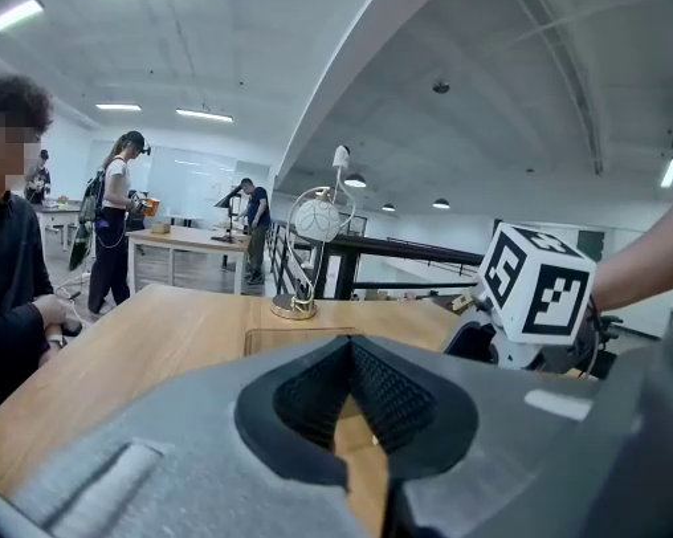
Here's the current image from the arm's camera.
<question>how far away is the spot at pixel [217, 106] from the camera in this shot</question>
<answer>11.9 ft</answer>
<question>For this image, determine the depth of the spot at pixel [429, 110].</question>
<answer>9.4 ft</answer>
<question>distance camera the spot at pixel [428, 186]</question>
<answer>20.0 ft</answer>
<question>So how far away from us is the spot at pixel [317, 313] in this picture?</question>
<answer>2.3 ft</answer>
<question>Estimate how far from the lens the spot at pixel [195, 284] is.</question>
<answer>8.6 ft</answer>
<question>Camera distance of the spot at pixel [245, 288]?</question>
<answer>8.9 ft</answer>
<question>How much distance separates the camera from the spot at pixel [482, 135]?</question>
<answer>10.1 ft</answer>
